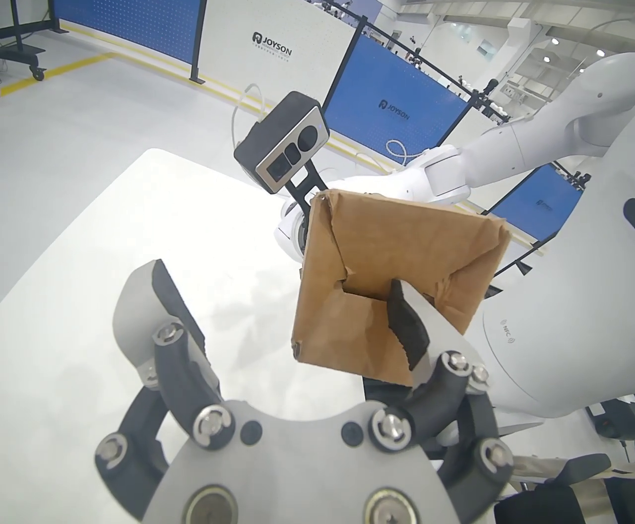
The distance from the carton at (398, 243) to the surface at (275, 327) is 0.382 metres.
In camera coordinates, the carton at (398, 243) has a depth of 0.117 metres.
The range from the camera to the surface at (275, 327) is 0.461 metres.
The surface at (106, 443) is at a depth of 0.062 metres.
Relative to the camera, the surface at (153, 124) sits at a depth of 1.739 metres.
The image puts the surface at (560, 237) at a depth of 0.318 metres.
The straight-line distance between the surface at (153, 124) and the surface at (200, 424) is 2.310 metres.
Measured in 3D, the distance from the surface at (106, 443) to the surface at (560, 237) is 0.506 metres.
